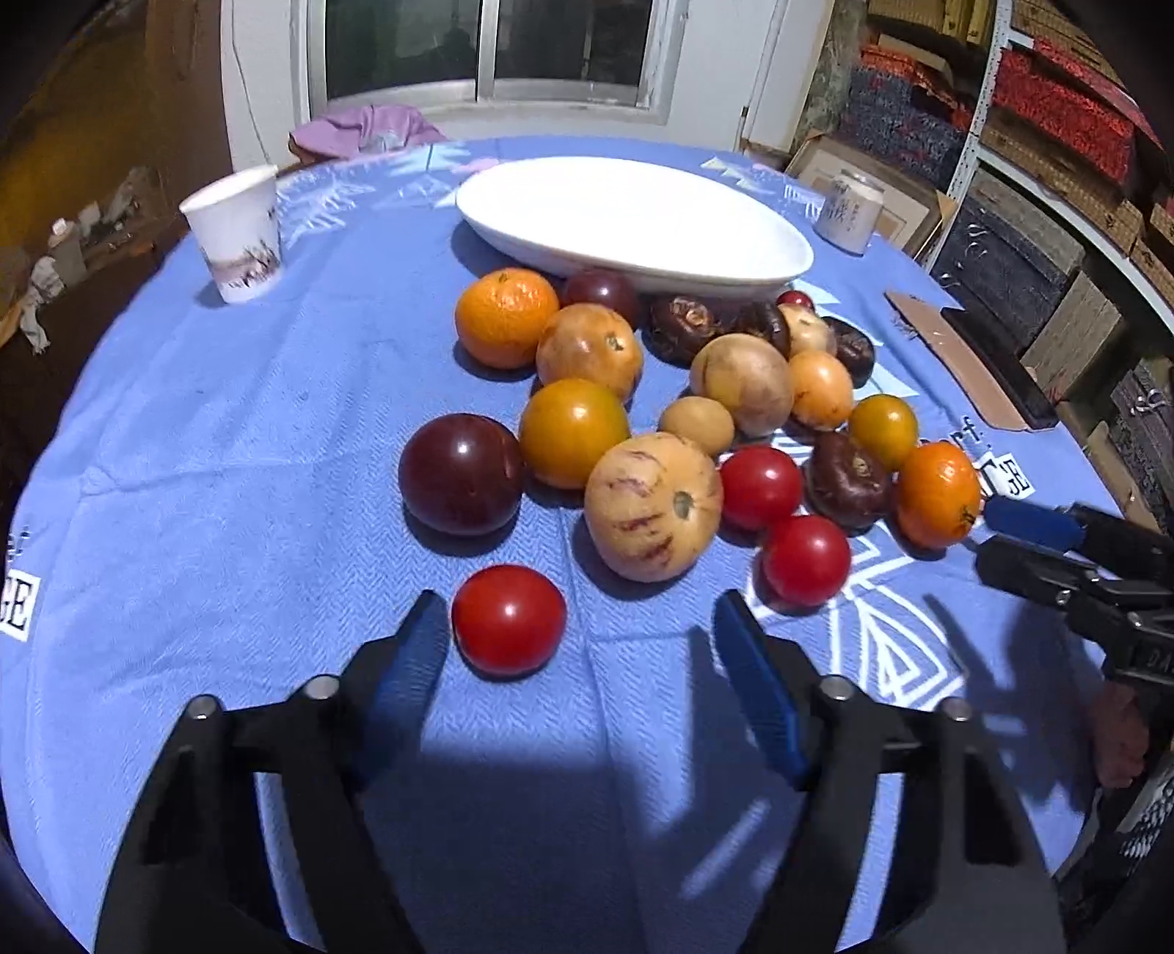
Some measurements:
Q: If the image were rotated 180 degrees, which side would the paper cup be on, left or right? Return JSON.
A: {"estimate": "right"}
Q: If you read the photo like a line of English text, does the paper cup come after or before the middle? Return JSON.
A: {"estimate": "before"}
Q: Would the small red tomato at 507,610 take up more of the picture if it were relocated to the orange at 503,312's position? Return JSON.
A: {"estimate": "no"}
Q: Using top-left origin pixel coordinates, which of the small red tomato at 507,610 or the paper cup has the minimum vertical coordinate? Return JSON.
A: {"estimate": "the paper cup"}
